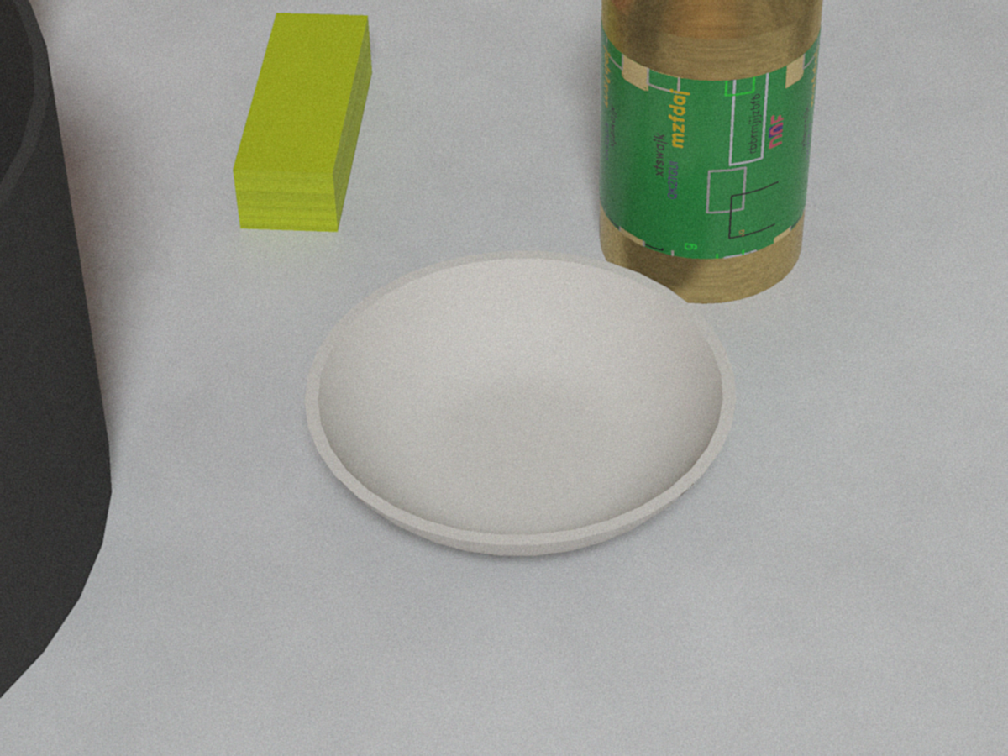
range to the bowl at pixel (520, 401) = 55.9 cm
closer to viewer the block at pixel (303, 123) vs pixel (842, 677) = Pixel (842, 677)
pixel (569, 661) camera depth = 50.3 cm
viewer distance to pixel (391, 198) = 62.5 cm
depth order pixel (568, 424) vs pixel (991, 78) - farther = Pixel (991, 78)
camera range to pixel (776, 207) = 57.6 cm
